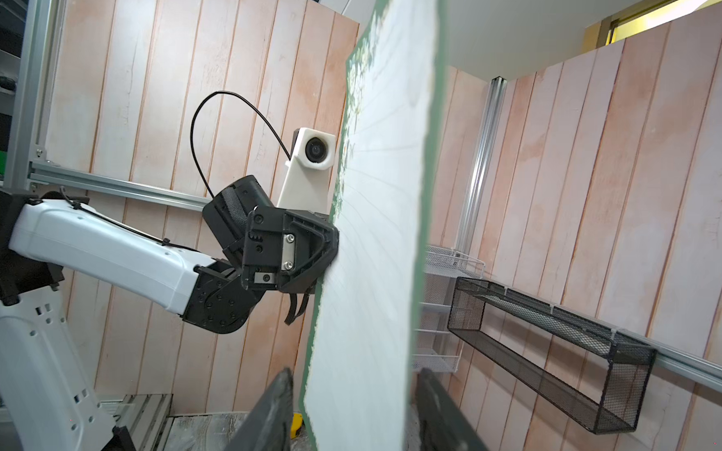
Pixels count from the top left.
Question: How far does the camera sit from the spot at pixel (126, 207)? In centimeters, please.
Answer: about 56.7 centimeters

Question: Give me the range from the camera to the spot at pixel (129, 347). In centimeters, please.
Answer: about 59.1 centimeters

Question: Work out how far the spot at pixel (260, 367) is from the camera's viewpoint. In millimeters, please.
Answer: about 693 millimeters

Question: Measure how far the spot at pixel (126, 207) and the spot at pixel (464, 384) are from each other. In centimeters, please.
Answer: about 95.2 centimeters

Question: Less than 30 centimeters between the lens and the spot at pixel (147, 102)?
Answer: nope

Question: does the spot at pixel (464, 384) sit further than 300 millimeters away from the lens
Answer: yep

